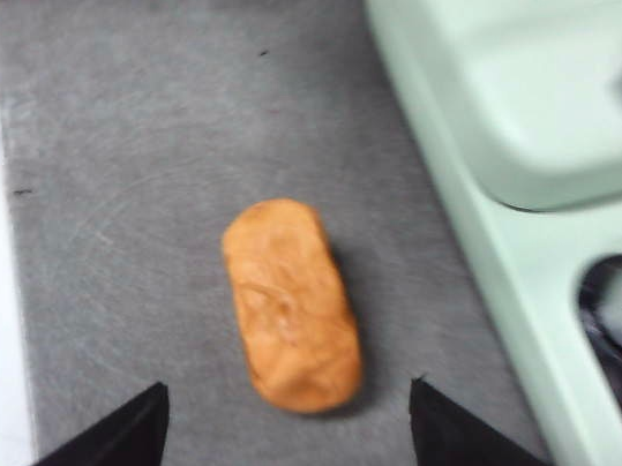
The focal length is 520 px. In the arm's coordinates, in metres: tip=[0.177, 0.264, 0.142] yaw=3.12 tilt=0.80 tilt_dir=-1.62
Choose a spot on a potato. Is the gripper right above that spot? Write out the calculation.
Potato: pixel (292, 306)
Going straight down, the gripper lands at: (278, 453)
Offset right in the image ≈ 0.003 m
Offset up in the image ≈ 0.050 m
Image right, in the arm's axes = (cos(yaw), sin(yaw)) = (cos(3.12), sin(3.12)) = (-1.000, 0.022)
Image up, in the arm's axes = (-sin(yaw), cos(yaw)) = (-0.022, -1.000)
Move = offset right * image right + offset up * image up = 0.003 * (-1.000, 0.022) + 0.050 * (-0.022, -1.000) = (-0.004, -0.050) m
Target = tip + move = (0.177, 0.264) + (-0.004, -0.050) = (0.173, 0.214) m
Length of the move = sqrt((-0.004)^2 + (-0.050)^2) = 0.050 m
Lined up (within 0.02 m)? 0.050 >= 0.02, so no
